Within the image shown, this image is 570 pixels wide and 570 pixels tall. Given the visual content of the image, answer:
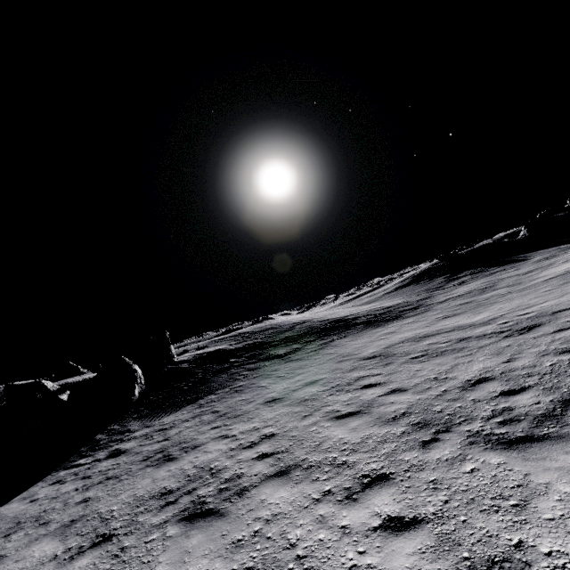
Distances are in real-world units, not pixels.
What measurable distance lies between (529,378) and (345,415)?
4342mm

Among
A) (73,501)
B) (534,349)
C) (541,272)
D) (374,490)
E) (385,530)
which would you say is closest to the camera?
(385,530)

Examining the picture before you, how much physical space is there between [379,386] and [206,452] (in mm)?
5717

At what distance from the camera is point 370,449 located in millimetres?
5832

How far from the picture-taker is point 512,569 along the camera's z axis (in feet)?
9.04

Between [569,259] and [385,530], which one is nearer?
[385,530]

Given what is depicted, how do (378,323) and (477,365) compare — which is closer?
(477,365)

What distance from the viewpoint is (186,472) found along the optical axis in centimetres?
778

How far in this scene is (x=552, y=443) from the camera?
13.8 ft

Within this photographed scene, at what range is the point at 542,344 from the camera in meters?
7.86

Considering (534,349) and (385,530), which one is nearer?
(385,530)

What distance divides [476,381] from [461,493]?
157 inches

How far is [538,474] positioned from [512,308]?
36.2ft

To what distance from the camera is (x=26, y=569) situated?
588 centimetres

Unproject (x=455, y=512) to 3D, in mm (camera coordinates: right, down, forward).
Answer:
(2173, 2899, 3631)

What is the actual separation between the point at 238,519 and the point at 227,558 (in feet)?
2.72

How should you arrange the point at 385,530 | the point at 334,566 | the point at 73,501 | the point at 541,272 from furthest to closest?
1. the point at 541,272
2. the point at 73,501
3. the point at 385,530
4. the point at 334,566

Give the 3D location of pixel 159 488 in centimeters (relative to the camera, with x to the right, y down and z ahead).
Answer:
(-325, 529, 741)

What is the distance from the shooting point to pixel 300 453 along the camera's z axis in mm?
6656

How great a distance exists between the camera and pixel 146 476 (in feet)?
27.8

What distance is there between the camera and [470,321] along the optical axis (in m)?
12.9

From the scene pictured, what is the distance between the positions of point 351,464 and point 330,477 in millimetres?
489

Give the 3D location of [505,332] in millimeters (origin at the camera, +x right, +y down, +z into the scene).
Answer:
(7632, 1650, 9867)
